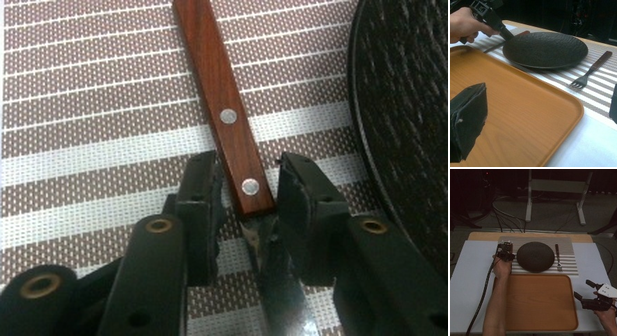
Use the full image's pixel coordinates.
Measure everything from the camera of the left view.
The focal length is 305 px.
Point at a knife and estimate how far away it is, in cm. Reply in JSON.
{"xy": [231, 133], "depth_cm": 11.0}
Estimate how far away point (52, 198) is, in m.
0.110
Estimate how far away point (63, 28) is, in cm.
13.5
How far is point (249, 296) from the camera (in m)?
0.100
